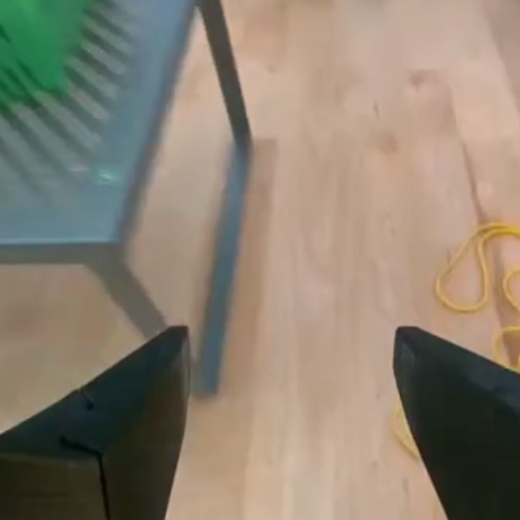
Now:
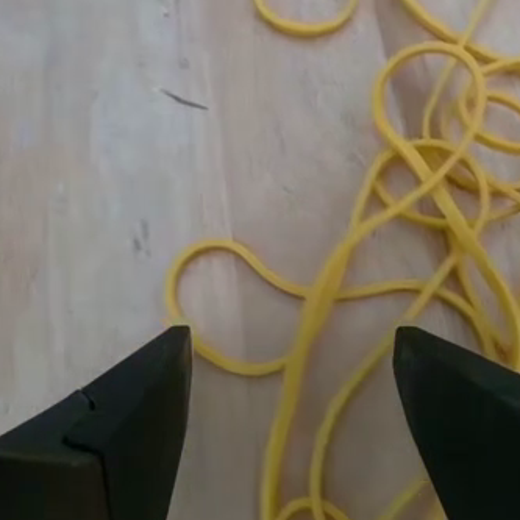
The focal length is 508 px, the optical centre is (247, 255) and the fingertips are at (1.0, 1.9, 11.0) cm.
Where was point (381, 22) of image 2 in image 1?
[499, 311]
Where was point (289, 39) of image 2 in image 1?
[452, 312]
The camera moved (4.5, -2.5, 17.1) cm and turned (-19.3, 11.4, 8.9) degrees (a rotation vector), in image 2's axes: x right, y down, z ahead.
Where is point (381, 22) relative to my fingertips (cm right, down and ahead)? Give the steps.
Match in image 1: (499, 311)
Lens distortion: small
Without the rotation = (499, 311) rotated by (19.3, -11.4, -8.9) degrees = (380, 109)
Disparity in y = 109 - 22 = 87 px
Pixels from centre = 109 - 255 = -146 px
Depth = (focal length * move down - pixels from centre * move ahead) / disparity = (508 * (-2.5) - (-146) * 17.1) / 87 = (-1270 - (-2496.6)) / 87 = 1226.6 / 87 = 14.1 cm
Right of the camera = (x - centre x) * depth / focal length = (381 - 247) * 14.1 / 508 = 3.7 cm
Down from the camera = (y - centre y) * depth / focal length = (22 - 255) * 14.1 / 508 = -6.5 cm
Offset = (right, down, depth) - fingertips = (3.7, -6.5, 14.1) - (1.0, 1.9, 11.0) = (2.7, -8.4, 3.1) cm
Between the fingers? no
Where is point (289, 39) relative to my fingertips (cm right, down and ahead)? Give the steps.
Match in image 1: (452, 312)
Lens distortion: small
Without the rotation = (452, 312) rotated by (19.3, -11.4, -8.9) degrees = (338, 116)
Disparity in y = 116 - 39 = 77 px
Pixels from centre = 116 - 255 = -139 px
Depth = (focal length * move down - pixels from centre * move ahead) / disparity = (508 * (-2.5) - (-139) * 17.1) / 77 = (-1270 - (-2376.9)) / 77 = 1106.9 / 77 = 14.4 cm
Right of the camera = (x - centre x) * depth / focal length = (289 - 247) * 14.4 / 508 = 1.2 cm
Down from the camera = (y - centre y) * depth / focal length = (39 - 255) * 14.4 / 508 = -6.1 cm
Offset = (right, down, depth) - fingertips = (1.2, -6.1, 14.4) - (1.0, 1.9, 11.0) = (0.2, -8.0, 3.4) cm
Between the fingers? no
